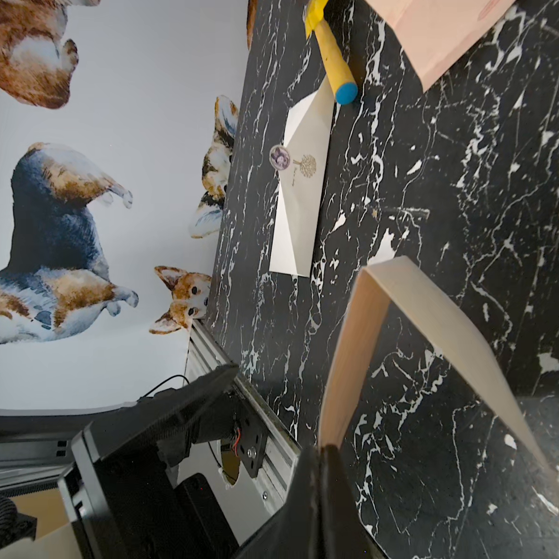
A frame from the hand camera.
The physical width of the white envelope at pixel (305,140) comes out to 5.3 cm.
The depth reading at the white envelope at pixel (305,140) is 36.4 cm.
